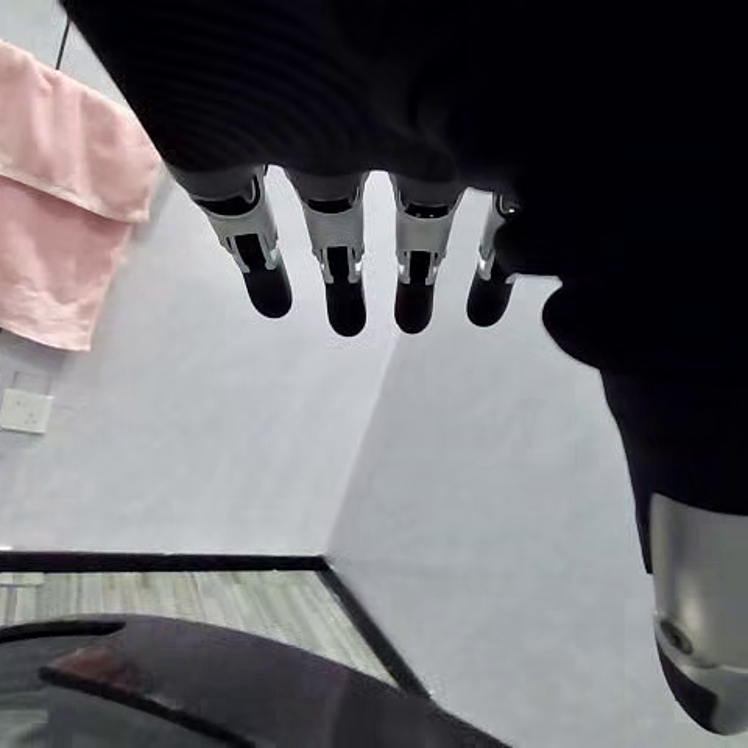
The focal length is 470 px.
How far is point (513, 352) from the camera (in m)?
1.122
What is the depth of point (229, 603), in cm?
116.8
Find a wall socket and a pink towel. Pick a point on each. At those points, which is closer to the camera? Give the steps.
Wall socket: at (22, 413), depth ≈ 92.0 cm
Pink towel: at (36, 187), depth ≈ 82.2 cm
Compare the depths: 82.2 < 92.0
Answer: pink towel
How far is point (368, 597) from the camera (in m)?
1.312
